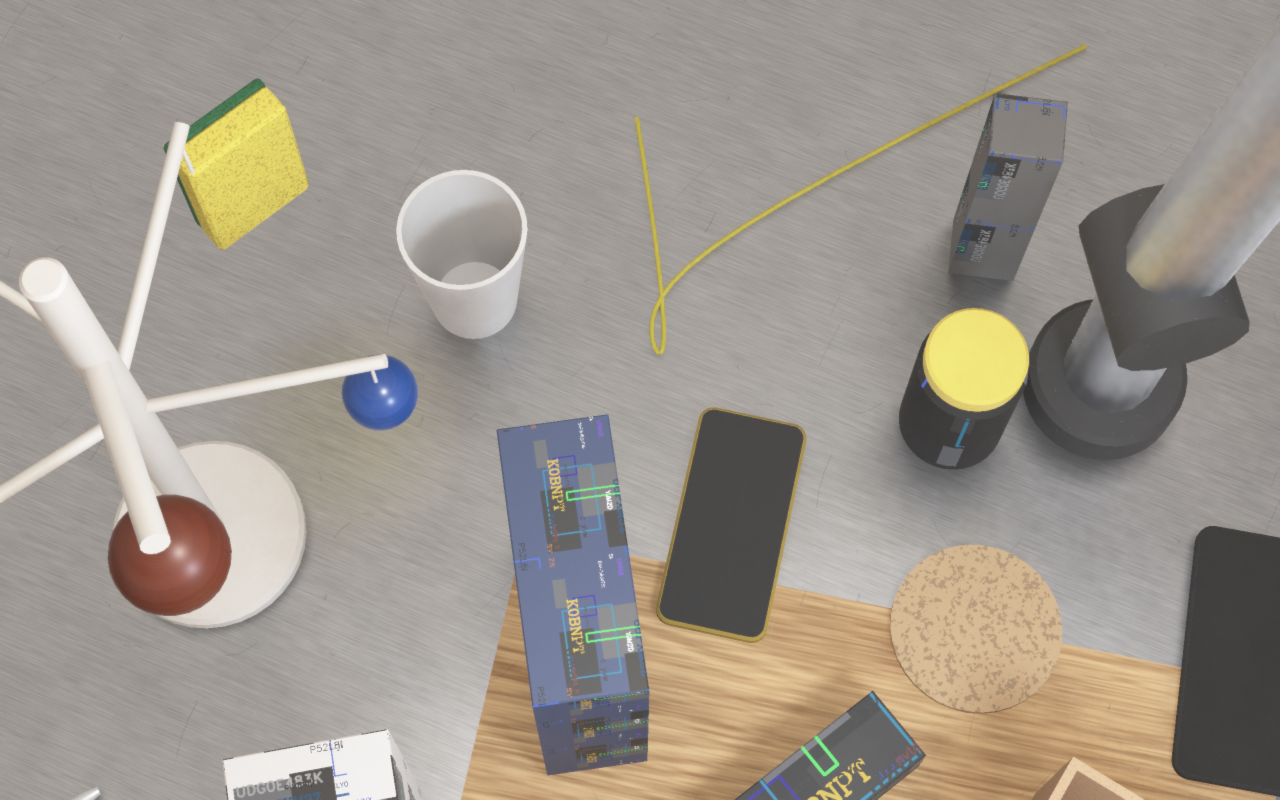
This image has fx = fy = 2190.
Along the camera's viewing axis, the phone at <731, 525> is 1.3 m out.
